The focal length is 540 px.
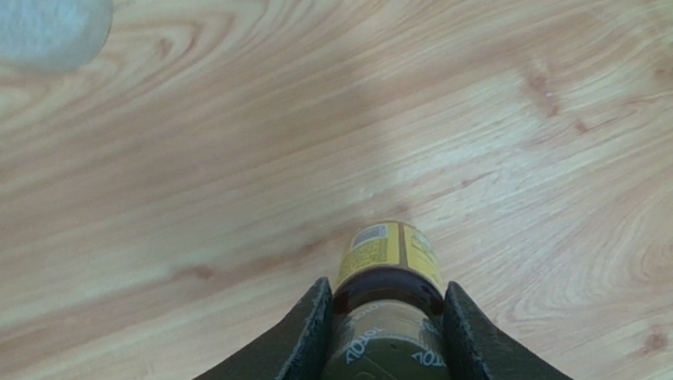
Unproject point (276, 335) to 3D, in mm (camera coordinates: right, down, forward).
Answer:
(-11, 28, 105)

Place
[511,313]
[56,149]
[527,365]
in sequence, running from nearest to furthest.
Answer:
[527,365]
[56,149]
[511,313]

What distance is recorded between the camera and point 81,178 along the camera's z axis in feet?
0.918

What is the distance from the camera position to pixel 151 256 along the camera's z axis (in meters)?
0.283

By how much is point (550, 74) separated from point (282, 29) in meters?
0.148

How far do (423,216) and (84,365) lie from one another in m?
0.192

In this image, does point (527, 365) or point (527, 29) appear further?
point (527, 29)

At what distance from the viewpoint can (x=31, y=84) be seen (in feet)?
0.911

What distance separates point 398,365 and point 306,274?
186 millimetres

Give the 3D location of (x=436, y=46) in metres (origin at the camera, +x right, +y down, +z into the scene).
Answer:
(0.054, -0.077, 0.292)

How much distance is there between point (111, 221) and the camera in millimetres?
281

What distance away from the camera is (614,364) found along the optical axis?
0.305 metres

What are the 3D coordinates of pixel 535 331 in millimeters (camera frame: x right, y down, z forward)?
(116, 83, 300)

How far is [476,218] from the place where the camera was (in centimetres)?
29.6

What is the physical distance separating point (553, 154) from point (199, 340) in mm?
220

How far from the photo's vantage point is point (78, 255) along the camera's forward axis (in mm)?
280

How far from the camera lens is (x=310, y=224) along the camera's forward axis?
0.948 ft

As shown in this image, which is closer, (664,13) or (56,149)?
(56,149)

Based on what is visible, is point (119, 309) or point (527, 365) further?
point (119, 309)

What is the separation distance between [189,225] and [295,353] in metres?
0.201

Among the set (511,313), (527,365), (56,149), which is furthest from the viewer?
(511,313)

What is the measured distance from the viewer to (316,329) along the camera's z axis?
0.369ft

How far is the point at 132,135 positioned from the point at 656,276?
30.6cm
